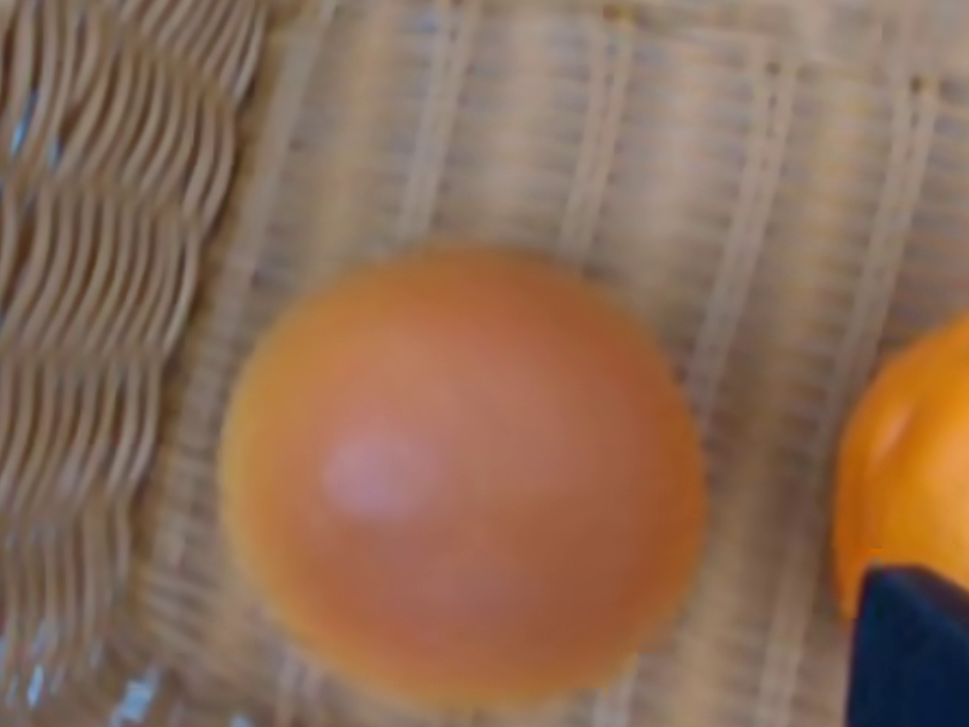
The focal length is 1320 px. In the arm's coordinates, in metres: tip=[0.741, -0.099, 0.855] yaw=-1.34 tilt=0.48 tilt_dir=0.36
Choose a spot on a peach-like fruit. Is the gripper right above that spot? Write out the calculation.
Peach-like fruit: at (462, 477)
Spot straight below the gripper: (362, 561)
Gap right in the picture ≈ 0.013 m
Gap up in the picture ≈ 0.011 m
Picture right, in the arm's axes = (cos(yaw), sin(yaw)) = (cos(-1.34), sin(-1.34)) = (0.229, -0.973)
Picture up, in the arm's axes = (-sin(yaw), cos(yaw)) = (0.973, 0.229)
Move = gap right * picture right + gap up * picture up = 0.013 * (0.229, -0.973) + 0.011 * (0.973, 0.229) = (0.014, -0.010) m
New position = tip + move = (0.741, -0.099) + (0.014, -0.010) = (0.755, -0.109) m
Length of the move = sqrt(0.014^2 + (-0.010)^2) = 0.017 m
Lined up (within 0.02 m)? 0.017 < 0.02, so yes
